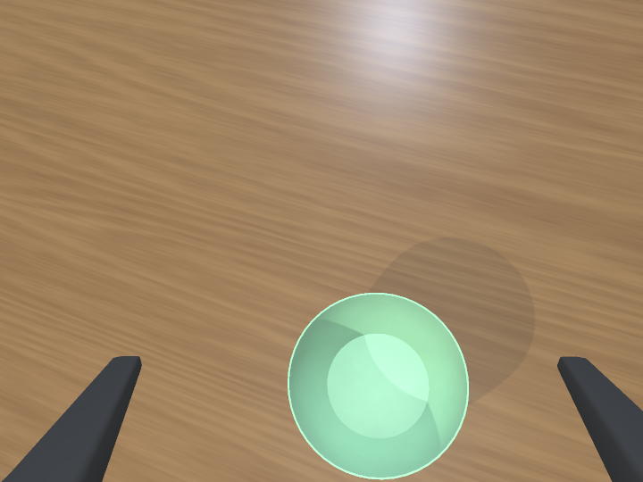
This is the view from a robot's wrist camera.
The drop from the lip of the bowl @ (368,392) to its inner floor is 4.5 cm.
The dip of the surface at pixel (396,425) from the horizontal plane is 0°.
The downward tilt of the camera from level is 70°.
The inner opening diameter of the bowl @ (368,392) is 10.7 cm.
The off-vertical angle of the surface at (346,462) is 14°.
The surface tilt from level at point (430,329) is 69°.
